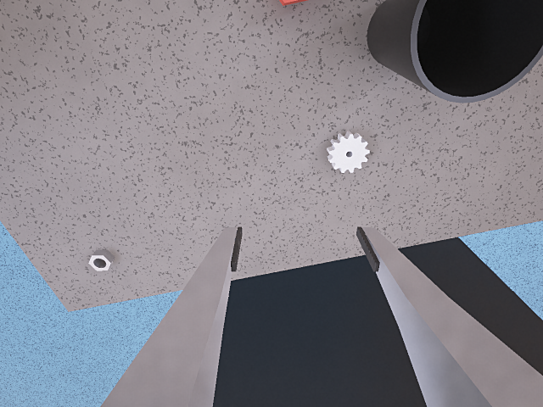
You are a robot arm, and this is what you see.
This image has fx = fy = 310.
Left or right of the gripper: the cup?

right

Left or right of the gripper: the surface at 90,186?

left

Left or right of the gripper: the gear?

right

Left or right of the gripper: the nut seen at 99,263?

left

